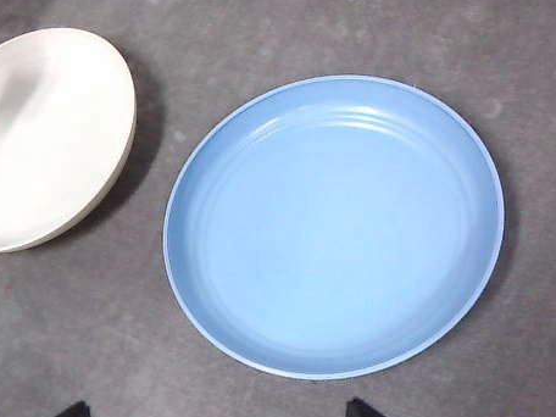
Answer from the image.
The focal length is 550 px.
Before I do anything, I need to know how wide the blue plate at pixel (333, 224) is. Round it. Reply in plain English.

The estimated width of the blue plate at pixel (333, 224) is 8 inches.

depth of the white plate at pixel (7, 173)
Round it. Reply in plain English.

The white plate at pixel (7, 173) appears at a camera distance of 18 inches.

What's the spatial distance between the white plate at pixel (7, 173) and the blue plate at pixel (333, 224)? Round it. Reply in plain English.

In the real scene, the white plate at pixel (7, 173) and the blue plate at pixel (333, 224) are separated by 10 inches, point to point.

